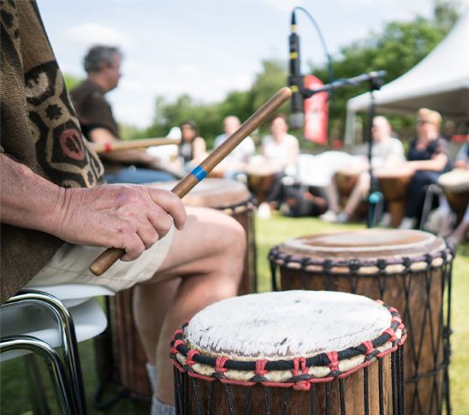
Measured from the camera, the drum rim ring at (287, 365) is 1.047 metres away.
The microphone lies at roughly 1.833 metres from the camera.
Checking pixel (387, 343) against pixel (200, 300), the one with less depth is pixel (387, 343).
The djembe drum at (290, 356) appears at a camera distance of 1.052 metres.
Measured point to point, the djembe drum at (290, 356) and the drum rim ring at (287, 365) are 0.013 metres apart.
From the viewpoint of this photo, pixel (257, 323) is 1.115 metres away.
